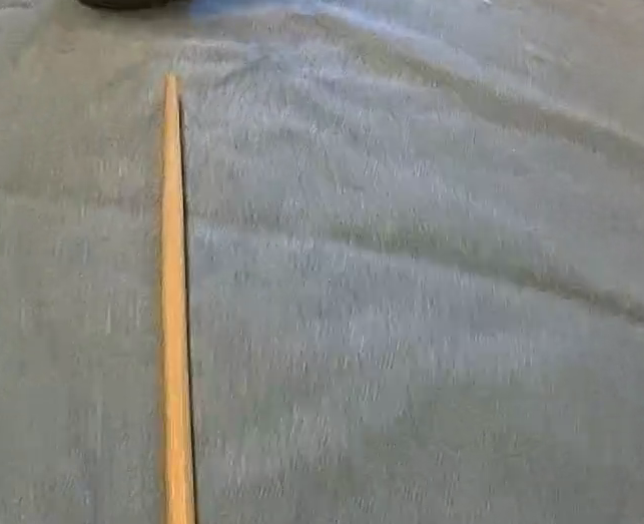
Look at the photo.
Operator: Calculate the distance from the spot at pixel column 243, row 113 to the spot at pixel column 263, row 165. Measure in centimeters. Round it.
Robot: 3 cm.
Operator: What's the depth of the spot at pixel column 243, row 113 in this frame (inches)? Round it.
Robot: 10 in.
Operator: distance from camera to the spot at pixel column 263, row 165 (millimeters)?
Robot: 226 mm.
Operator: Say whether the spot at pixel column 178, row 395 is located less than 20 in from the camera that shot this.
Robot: Yes.
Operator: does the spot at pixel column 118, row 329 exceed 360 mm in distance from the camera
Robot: No.
